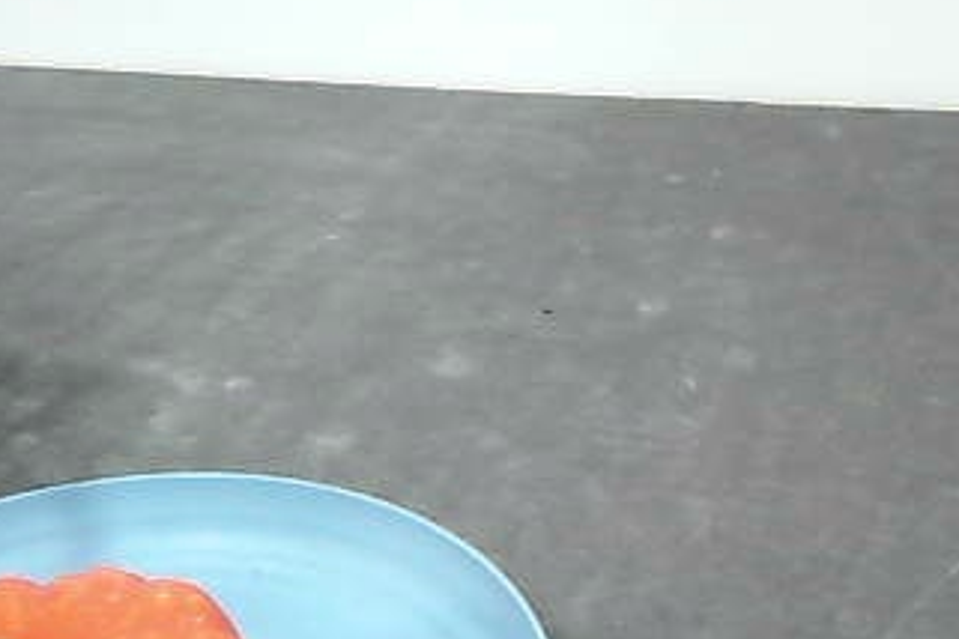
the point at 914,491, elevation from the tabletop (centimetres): 0.0
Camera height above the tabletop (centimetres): 21.6
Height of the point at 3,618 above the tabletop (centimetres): 5.9
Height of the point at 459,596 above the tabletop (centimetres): 1.7
